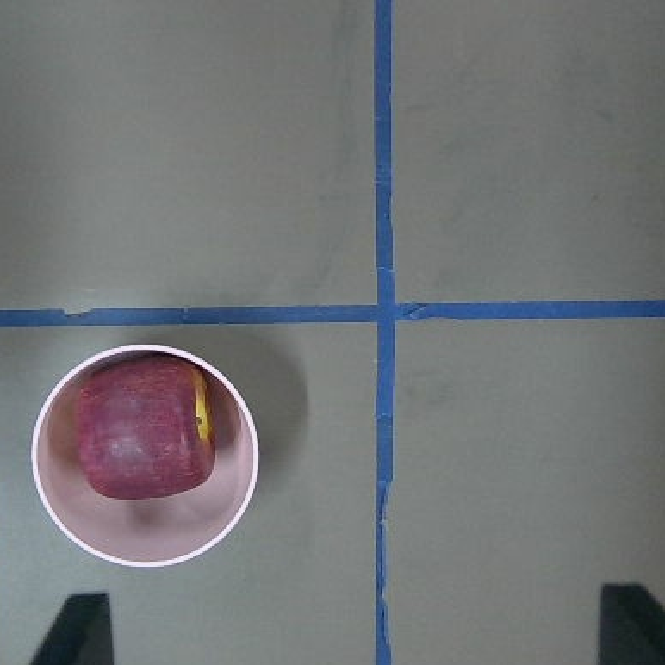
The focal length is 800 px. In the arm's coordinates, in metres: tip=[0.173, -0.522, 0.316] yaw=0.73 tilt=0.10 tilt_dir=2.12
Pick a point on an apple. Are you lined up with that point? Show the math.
Apple: at (143, 407)
Where the gripper would land: (308, 412)
Gap right in the picture ≈ -0.087 m
Gap up in the picture ≈ 0.012 m
Picture right, in the arm's axes = (cos(yaw), sin(yaw)) = (cos(0.73), sin(0.73)) = (0.745, 0.667)
Picture up, in the arm's axes = (-sin(yaw), cos(yaw)) = (-0.667, 0.745)
Move = gap right × picture right + gap up × picture up = -0.087 × (0.745, 0.667) + 0.012 × (-0.667, 0.745) = (-0.073, -0.049) m
Target = tip + move = (0.173, -0.522) + (-0.073, -0.049) = (0.100, -0.571) m
Distance to move = √((-0.073)² + (-0.049)²) = 0.088 m
Lined up (within 0.02 m)? 0.088 ≥ 0.02, so no
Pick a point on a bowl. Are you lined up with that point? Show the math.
Bowl: at (155, 531)
Where the gripper would land: (308, 412)
Gap right in the picture ≈ -0.088 m
Gap up in the picture ≈ -0.062 m
Picture right, in the arm's axes = (cos(yaw), sin(yaw)) = (cos(0.73), sin(0.73)) = (0.745, 0.667)
Picture up, in the arm's axes = (-sin(yaw), cos(yaw)) = (-0.667, 0.745)
Move = gap right × picture right + gap up × picture up = -0.088 × (0.745, 0.667) + (-0.062) × (-0.667, 0.745) = (-0.024, -0.105) m
Target = tip + move = (0.173, -0.522) + (-0.024, -0.105) = (0.149, -0.627) m
Distance to move = √((-0.024)² + (-0.105)²) = 0.108 m
Lined up (within 0.02 m)? 0.108 ≥ 0.02, so no
